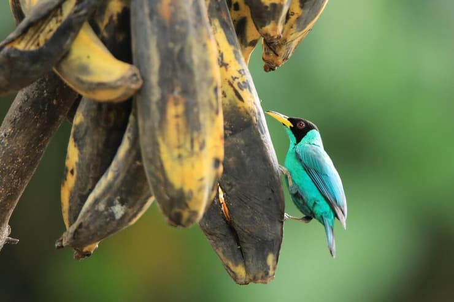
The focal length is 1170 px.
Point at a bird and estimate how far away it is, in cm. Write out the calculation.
Location: (311, 177)
Endpoints: (283, 114), (335, 255)
Apparent size = √((335 − 283)² + (255 − 114)²) = 150 px
Physical size ≈ 12.5 cm
Distance = focal length × physical size ÷ apparent size = 1170 × 12.5 ÷ 150 = 97.5 cm
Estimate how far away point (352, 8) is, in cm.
122.7
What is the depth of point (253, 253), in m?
0.576
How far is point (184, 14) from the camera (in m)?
0.516
